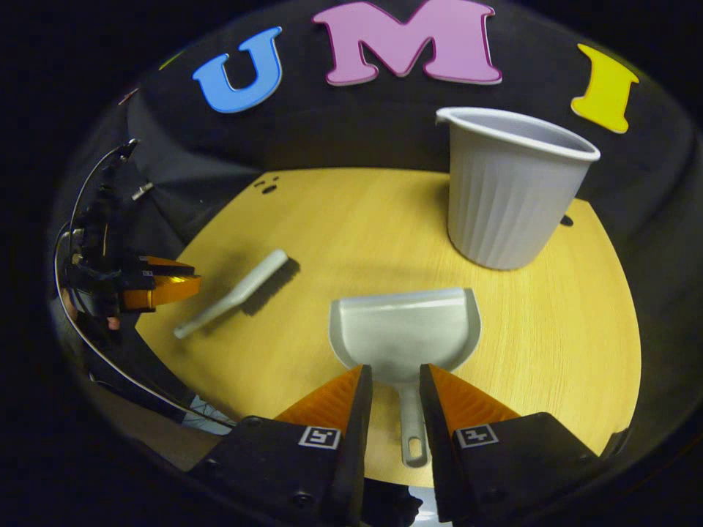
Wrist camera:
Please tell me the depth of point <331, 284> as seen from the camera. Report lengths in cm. 38.4
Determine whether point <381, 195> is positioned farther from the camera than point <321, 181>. No
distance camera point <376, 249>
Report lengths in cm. 41.6
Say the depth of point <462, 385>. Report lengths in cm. 10.5
